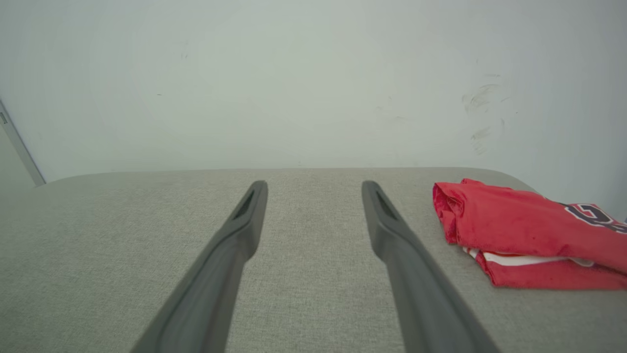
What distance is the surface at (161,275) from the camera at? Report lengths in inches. About 10.5 inches
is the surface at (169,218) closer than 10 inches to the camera No
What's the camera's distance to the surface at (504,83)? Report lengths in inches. About 22.0 inches
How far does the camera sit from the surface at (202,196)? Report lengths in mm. About 421 millimetres
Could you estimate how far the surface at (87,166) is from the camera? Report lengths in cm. About 81.3 centimetres
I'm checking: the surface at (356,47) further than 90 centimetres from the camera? No
